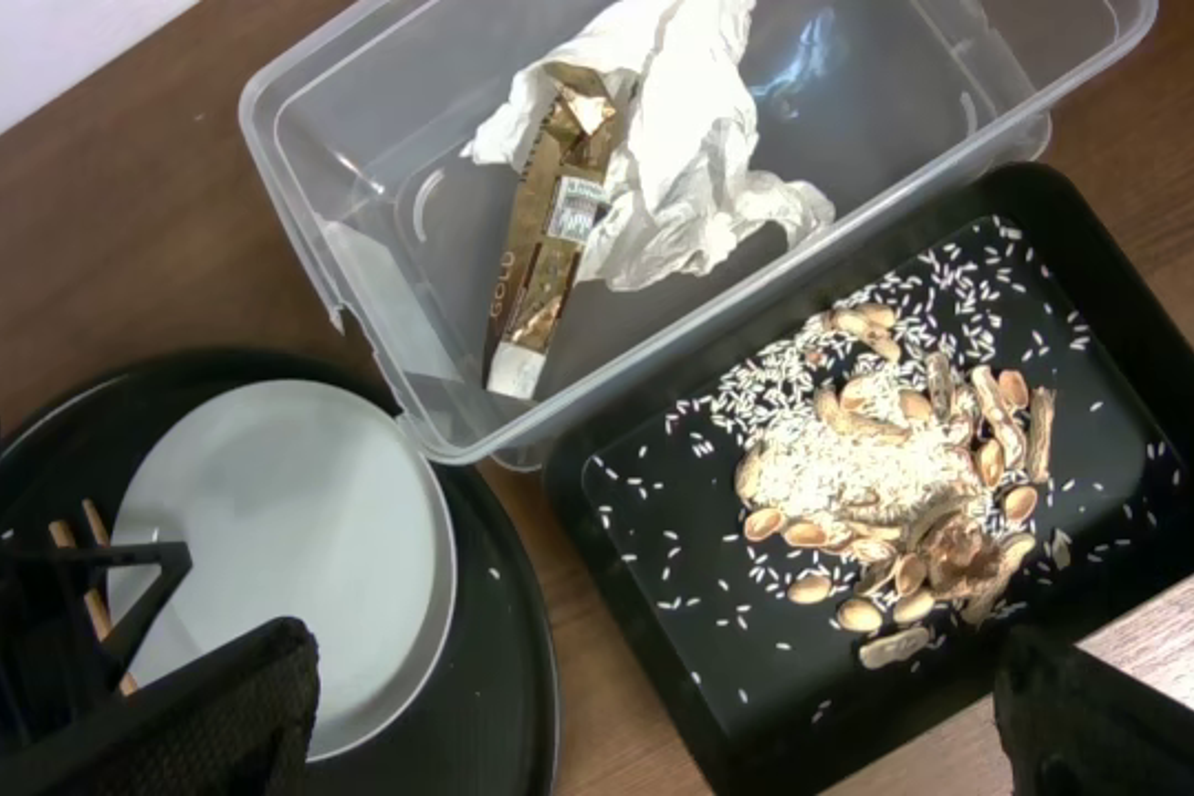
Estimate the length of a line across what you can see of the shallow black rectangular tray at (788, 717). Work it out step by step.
Physical span ≈ 27.4 cm
Opposite edges: (628, 640), (1170, 322)
Apparent span = √((1170 - 628)² + (640 - 322)²) = 628 px
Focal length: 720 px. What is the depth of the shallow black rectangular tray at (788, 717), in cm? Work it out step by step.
Distance from the camera = focal length · physical span / apparent span = 720 · 27.4 / 628 = 31.4 cm
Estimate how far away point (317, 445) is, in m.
0.374
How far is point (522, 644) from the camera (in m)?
0.353
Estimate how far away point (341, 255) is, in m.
0.293
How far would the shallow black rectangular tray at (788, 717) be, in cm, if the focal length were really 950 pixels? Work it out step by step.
Distance from the camera = focal length · physical span / apparent span = 950 · 27.4 / 628 = 41.4 cm
